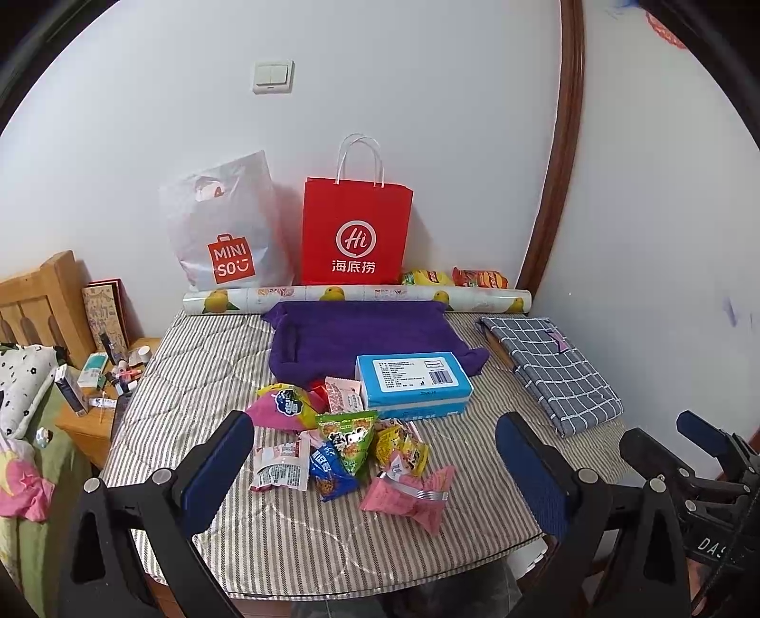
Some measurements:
Tell me how far it is between the blue tissue pack at (426, 385) and the striped table cover at (278, 544). [cm] Leave out the unit. -> 27.5
Tell me how far it is between the white bag at (223, 219) and the red bag at (355, 222). [cm] Leave out the unit. -> 26.9
Measure the width of the blue tissue pack from the image. [cm] Leave out the unit. -> 9.9
Need the farther of the striped table cover and the purple cloth from the camera. -> purple cloth
Guess how far the red bag at (355, 222) is from the lens. [cm] Leave out the unit. -> 57.6
what is distance of the blue tissue pack to the camera
[cm] Leave out the unit. -> 38.8
Can you tell how far the white bag at (223, 219) is from the camera (cm)? Leave out the unit. -> 47.5
